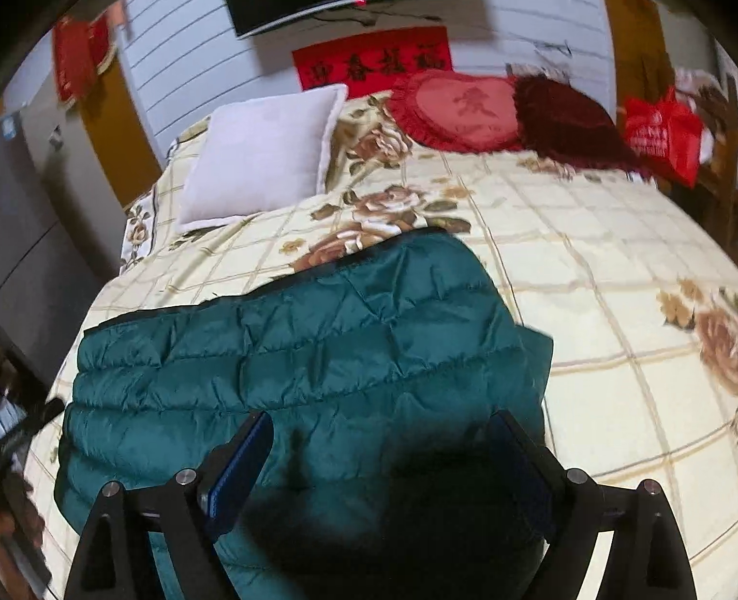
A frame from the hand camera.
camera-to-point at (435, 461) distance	11.5 cm.
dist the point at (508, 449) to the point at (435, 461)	4.2 cm.
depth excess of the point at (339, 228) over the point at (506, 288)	17.1 cm.
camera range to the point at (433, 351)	15.1 cm.
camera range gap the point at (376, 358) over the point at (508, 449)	7.1 cm.
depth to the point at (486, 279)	17.4 cm.
